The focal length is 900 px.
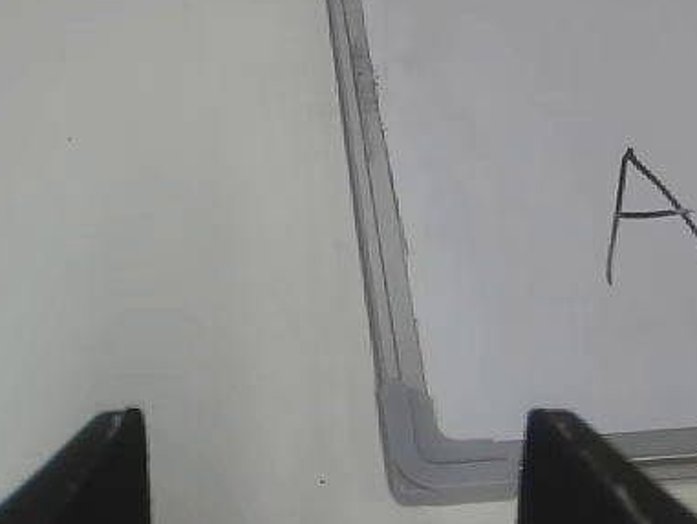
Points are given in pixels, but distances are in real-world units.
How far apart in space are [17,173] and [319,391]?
19.7 cm

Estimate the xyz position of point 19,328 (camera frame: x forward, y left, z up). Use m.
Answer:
(0.393, 0.146, -0.030)

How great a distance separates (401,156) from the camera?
17.64 inches

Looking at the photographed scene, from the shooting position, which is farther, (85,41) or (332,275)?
(85,41)

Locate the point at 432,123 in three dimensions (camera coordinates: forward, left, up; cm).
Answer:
(46.1, -4.3, 7.1)

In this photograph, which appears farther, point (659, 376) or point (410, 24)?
point (410, 24)

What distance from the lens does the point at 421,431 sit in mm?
358

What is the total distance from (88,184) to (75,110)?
0.055m

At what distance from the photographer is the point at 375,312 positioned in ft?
1.291

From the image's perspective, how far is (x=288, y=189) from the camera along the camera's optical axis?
0.442 metres

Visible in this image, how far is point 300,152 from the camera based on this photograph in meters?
0.456

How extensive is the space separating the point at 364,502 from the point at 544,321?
11.1 centimetres

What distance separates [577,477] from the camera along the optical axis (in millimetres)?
98

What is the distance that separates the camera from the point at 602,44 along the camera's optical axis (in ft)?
1.625

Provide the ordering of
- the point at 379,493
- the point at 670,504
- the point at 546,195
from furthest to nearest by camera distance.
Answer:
the point at 546,195, the point at 379,493, the point at 670,504

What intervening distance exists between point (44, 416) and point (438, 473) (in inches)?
6.35

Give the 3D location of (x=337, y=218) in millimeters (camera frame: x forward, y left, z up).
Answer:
(430, 5, 21)

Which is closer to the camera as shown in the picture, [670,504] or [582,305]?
[670,504]

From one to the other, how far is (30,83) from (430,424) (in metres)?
0.293

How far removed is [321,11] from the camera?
52.2 cm

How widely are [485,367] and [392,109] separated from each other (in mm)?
156

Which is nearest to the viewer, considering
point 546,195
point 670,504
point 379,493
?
point 670,504

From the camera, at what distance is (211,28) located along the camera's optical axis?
0.513 meters
